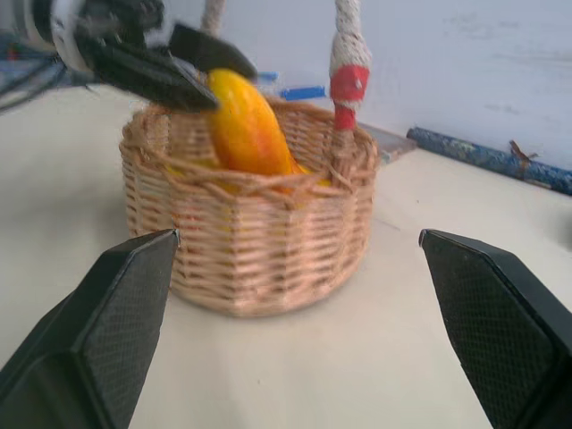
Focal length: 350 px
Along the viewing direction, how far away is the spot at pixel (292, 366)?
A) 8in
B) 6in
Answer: A) 8in
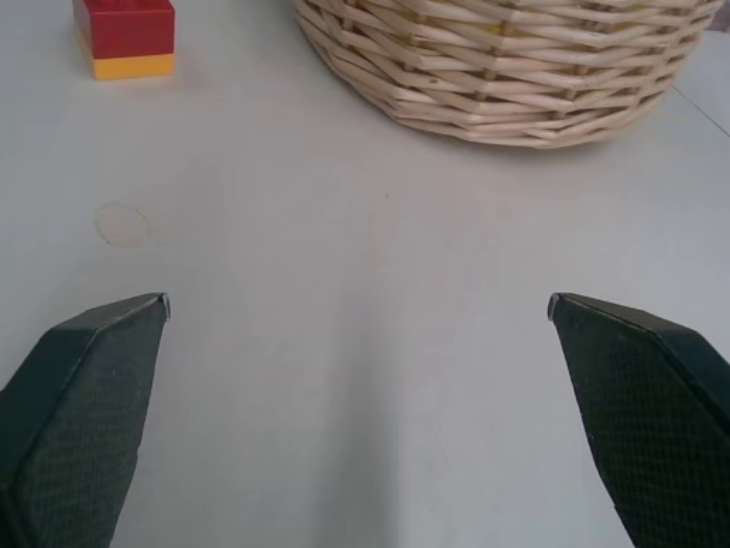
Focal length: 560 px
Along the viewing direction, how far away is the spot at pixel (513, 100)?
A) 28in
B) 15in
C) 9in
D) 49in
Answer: C) 9in
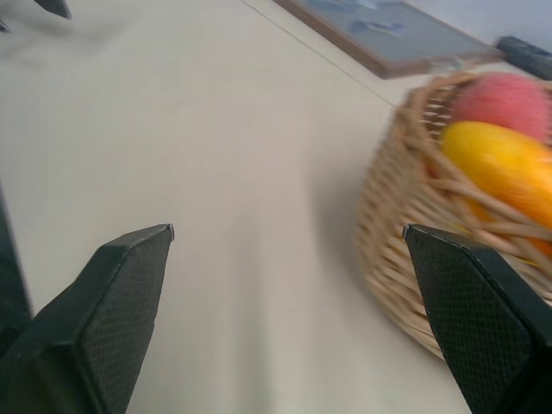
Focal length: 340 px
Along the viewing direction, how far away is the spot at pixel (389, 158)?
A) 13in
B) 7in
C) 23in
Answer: B) 7in
